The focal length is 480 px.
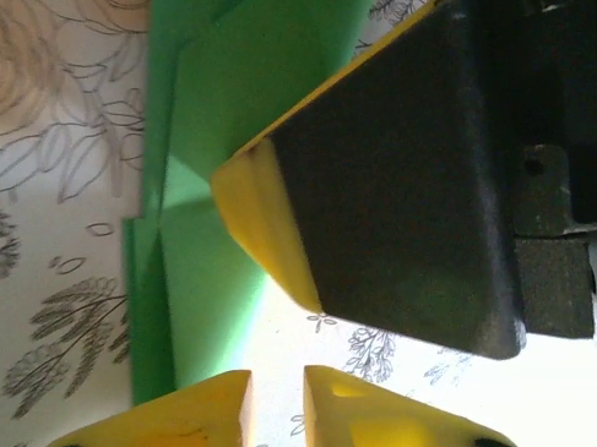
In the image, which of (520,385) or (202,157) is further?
(520,385)

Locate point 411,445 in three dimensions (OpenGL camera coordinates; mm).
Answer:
(17, -33, -73)

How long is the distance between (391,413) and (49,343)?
7.4 cm

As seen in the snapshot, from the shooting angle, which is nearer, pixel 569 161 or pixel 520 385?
pixel 569 161

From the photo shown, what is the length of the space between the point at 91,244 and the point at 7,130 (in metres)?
0.030

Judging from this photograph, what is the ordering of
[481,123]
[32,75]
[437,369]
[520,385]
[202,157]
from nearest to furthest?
[481,123] < [32,75] < [202,157] < [437,369] < [520,385]

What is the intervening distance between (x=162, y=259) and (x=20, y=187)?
35mm

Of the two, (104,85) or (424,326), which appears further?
(104,85)

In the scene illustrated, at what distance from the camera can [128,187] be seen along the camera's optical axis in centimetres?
11.1

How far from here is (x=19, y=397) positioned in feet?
0.319

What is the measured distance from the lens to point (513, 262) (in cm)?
7.9

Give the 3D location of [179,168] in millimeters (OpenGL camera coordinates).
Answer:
(-30, 14, -117)

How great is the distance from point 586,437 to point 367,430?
24.2cm

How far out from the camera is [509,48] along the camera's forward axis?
71 millimetres

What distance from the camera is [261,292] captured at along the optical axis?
13.4 cm

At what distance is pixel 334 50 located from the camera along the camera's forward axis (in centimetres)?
14.3

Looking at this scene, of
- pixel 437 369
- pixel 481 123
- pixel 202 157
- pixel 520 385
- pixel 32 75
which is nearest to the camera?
pixel 481 123

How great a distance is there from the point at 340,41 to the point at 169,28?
0.171 ft

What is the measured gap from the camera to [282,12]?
0.134 meters

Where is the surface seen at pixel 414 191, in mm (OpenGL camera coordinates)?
(18, 5, -74)

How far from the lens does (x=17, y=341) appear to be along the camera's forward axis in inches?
3.83

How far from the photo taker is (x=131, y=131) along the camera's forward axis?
0.368 feet

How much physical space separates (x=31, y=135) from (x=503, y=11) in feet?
0.302
